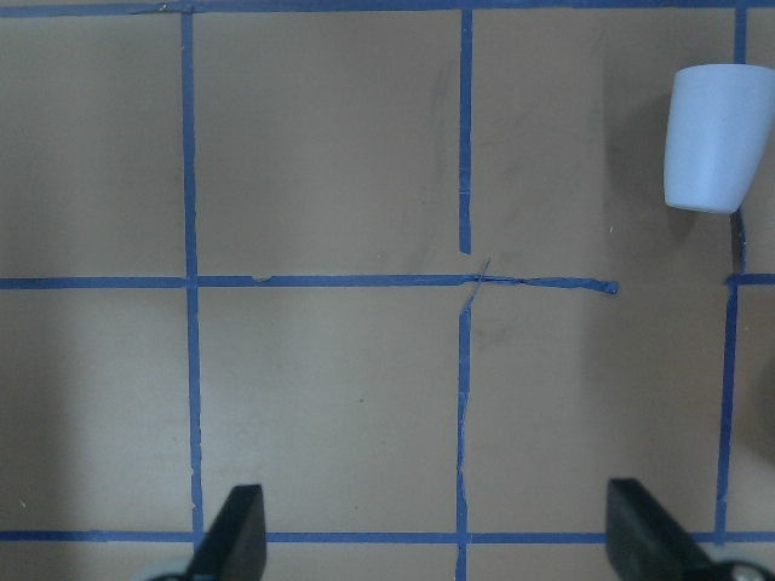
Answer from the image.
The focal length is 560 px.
Prompt: If the end effector should aim straight at the cup near (722, 105), what in-plane move is needed? Measure in mm.
Response: right by 235 and up by 170

Prompt: What is the distance between the camera and the cup near (722, 105)? Measure in mm. Number only.
Response: 421

